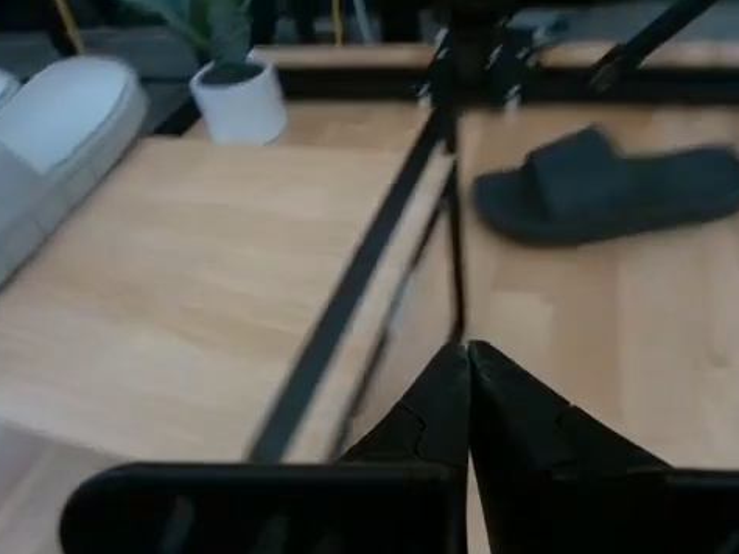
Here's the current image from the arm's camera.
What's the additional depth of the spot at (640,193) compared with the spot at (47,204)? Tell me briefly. 14.8 cm.
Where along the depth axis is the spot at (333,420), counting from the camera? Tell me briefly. Roughly 17.4 cm from the viewpoint.
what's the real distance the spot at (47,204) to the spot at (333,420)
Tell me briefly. Approximately 19.2 cm.
